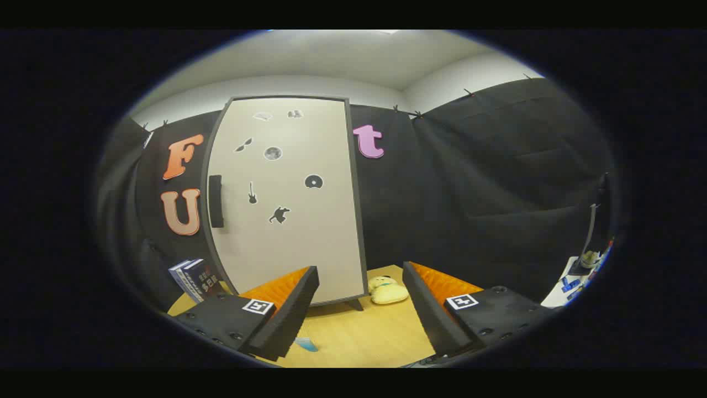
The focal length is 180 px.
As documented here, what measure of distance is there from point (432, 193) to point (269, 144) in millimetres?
1051

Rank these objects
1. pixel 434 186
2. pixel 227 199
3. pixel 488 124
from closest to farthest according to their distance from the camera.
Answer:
pixel 227 199, pixel 488 124, pixel 434 186

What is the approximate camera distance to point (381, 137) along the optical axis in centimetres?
110.8

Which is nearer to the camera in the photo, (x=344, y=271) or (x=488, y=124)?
(x=344, y=271)

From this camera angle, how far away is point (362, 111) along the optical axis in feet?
3.540

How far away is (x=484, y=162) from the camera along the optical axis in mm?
843

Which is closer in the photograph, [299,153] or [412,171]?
[299,153]

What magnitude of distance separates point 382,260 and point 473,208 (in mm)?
660

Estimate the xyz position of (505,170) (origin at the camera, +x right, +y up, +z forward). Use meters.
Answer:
(0.814, 0.226, 0.735)

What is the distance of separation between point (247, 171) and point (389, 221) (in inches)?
34.16

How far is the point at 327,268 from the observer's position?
1.383 feet

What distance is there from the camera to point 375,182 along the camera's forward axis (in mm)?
1062

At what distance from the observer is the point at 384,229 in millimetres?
1060

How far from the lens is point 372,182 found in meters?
1.053

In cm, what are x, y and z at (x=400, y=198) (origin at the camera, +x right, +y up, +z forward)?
(26.6, 5.4, 110.8)

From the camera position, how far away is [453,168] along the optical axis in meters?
1.019

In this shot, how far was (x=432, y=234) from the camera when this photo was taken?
1.142 m

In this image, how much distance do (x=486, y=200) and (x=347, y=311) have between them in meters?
0.952

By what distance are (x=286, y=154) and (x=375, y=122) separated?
0.917 m

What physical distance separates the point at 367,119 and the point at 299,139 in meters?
0.848

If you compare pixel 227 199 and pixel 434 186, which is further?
pixel 434 186

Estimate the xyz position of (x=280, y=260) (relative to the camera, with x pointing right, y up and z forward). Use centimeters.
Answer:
(-17.9, -14.3, 37.6)

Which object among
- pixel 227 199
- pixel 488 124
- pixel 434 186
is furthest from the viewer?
pixel 434 186
